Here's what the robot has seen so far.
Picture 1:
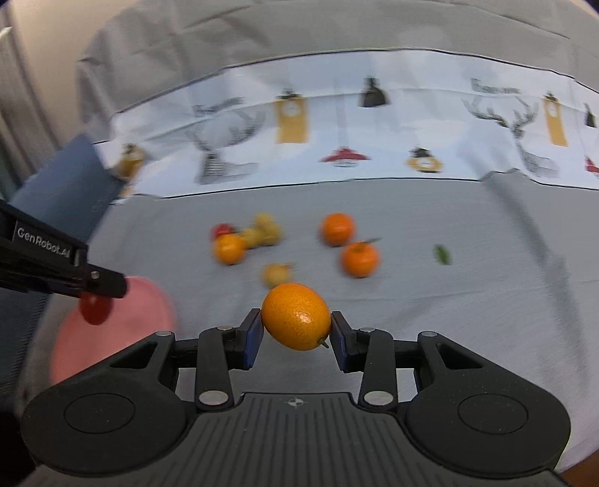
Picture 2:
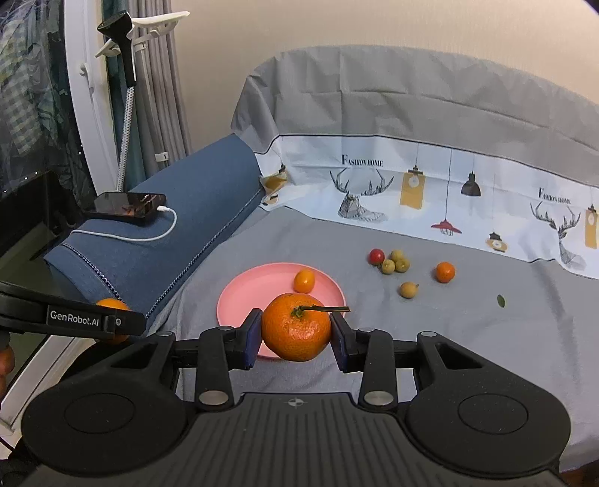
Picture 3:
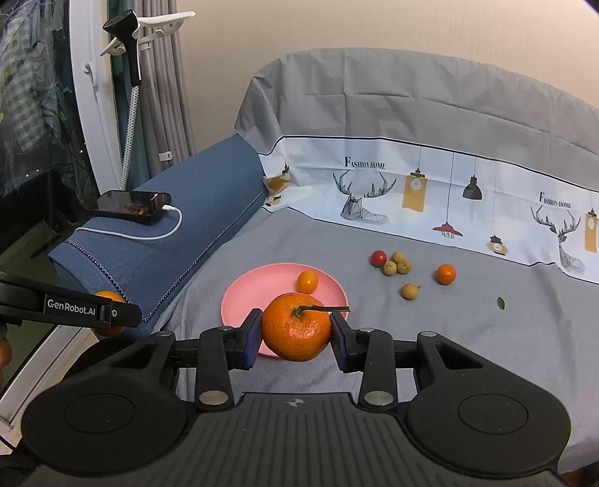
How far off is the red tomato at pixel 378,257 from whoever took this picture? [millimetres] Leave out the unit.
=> 531
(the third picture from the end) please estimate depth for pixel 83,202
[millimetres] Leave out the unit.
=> 424
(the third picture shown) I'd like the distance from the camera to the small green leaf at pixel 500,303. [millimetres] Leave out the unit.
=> 420
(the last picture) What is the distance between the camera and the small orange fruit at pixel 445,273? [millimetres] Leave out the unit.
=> 468
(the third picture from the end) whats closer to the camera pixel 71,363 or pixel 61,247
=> pixel 61,247
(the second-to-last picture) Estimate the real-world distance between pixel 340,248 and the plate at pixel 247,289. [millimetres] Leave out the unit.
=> 215
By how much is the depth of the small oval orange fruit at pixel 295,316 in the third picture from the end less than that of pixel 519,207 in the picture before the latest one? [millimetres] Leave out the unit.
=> 455
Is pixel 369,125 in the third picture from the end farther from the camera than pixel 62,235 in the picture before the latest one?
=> No
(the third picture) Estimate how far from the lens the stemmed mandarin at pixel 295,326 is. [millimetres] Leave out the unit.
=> 123
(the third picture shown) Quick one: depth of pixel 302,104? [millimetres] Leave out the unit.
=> 704
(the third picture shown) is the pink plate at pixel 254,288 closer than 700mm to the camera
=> Yes
